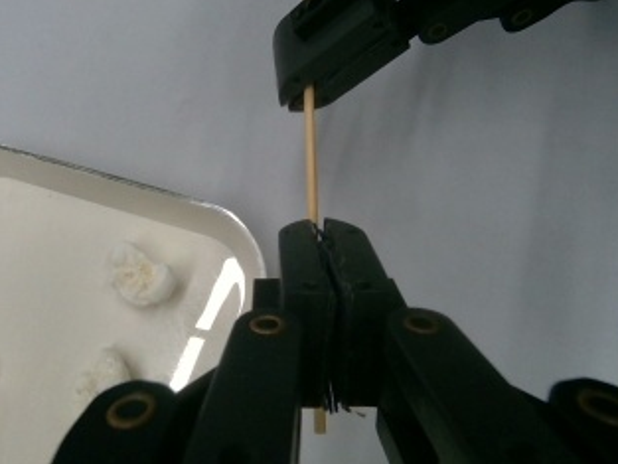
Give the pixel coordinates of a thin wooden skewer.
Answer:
(310, 162)

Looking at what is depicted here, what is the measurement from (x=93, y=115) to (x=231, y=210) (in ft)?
0.257

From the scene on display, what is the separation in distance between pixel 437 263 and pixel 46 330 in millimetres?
149

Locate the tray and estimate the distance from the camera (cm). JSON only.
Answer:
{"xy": [32, 239], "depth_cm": 16.3}

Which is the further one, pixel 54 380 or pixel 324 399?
pixel 54 380

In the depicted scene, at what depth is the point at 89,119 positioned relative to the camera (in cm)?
18.1

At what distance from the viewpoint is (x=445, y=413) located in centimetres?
5.4

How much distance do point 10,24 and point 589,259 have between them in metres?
0.273

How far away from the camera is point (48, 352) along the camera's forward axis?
0.151 m

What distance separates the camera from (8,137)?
0.179m

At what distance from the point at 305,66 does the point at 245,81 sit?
2.90 inches

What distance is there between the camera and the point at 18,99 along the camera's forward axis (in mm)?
184

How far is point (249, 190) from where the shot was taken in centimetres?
17.3

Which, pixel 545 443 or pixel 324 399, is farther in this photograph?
pixel 324 399

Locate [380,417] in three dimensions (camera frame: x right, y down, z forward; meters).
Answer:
(0.013, 0.034, 0.080)

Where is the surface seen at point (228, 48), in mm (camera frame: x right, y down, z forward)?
(-37, -84, 192)

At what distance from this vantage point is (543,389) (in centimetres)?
15.3

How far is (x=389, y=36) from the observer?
0.117 meters

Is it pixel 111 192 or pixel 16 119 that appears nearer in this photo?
pixel 111 192
